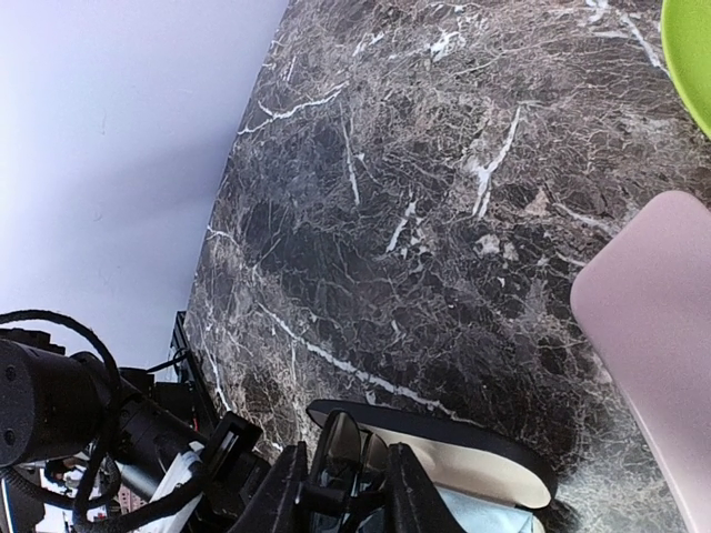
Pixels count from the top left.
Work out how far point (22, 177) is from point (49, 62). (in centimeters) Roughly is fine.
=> 19 centimeters
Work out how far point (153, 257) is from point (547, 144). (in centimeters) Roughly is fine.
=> 63 centimeters
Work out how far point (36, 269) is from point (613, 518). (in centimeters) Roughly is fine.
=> 78 centimeters
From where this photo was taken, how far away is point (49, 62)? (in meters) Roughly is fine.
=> 0.40 meters
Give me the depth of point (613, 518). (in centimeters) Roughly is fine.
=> 12 centimeters
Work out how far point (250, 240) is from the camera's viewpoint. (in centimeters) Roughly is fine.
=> 45 centimeters
